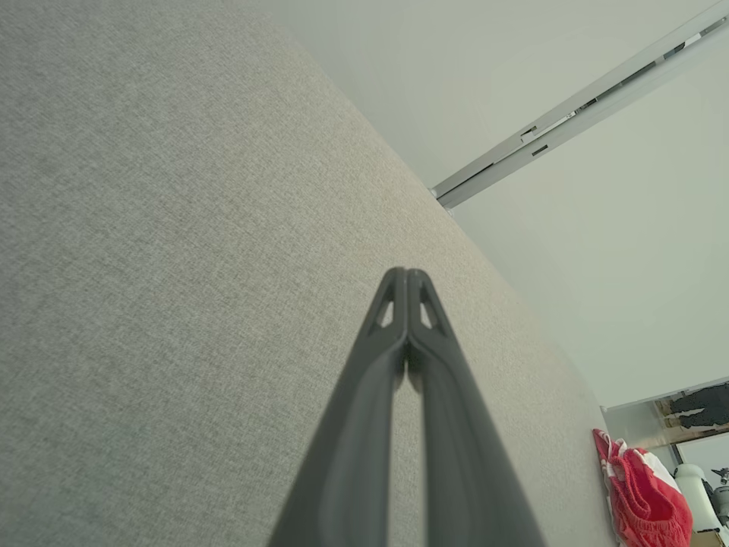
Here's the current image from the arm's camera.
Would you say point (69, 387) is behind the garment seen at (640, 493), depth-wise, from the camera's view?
No
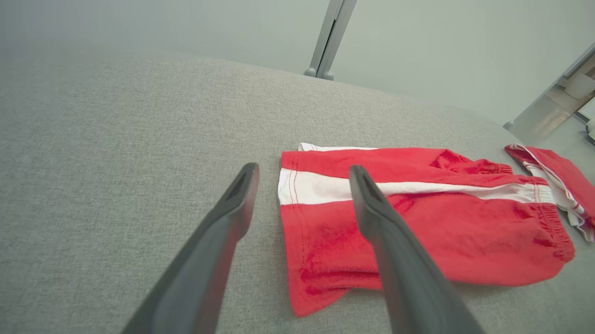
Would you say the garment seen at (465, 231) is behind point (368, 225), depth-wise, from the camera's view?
Yes
